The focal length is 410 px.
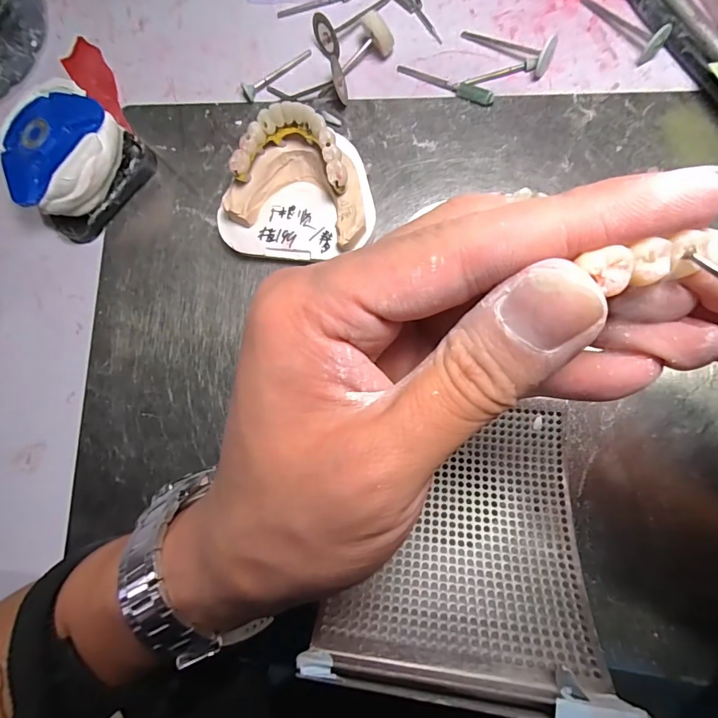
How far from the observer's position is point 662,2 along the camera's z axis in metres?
0.20

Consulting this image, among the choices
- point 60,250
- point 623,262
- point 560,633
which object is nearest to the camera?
point 623,262

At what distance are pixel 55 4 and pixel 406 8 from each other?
8.51 inches

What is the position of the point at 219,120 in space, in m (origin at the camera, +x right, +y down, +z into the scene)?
(-0.078, -0.134, 0.232)

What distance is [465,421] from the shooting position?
3.45 inches

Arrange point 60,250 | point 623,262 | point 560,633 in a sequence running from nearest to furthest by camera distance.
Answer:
1. point 623,262
2. point 560,633
3. point 60,250

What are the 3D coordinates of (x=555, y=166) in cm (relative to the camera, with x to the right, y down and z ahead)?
(9.6, -9.4, 20.3)

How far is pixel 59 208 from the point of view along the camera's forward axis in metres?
0.21

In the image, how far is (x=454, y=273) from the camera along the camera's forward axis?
0.265ft

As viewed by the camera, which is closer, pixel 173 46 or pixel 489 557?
pixel 489 557

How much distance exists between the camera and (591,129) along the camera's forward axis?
20.3 centimetres

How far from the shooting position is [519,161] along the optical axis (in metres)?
0.21

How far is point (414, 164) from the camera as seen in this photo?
0.21 meters

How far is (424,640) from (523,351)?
11.8 cm

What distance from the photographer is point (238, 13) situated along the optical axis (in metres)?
0.23

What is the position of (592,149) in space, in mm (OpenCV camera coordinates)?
(114, -102, 202)

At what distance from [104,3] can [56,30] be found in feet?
0.11

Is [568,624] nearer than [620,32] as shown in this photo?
Yes

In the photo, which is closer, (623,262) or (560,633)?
(623,262)

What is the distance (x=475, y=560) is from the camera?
0.17 meters

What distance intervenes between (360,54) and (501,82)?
3.00 inches

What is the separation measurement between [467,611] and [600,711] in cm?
4.6

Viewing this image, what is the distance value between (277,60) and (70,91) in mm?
110
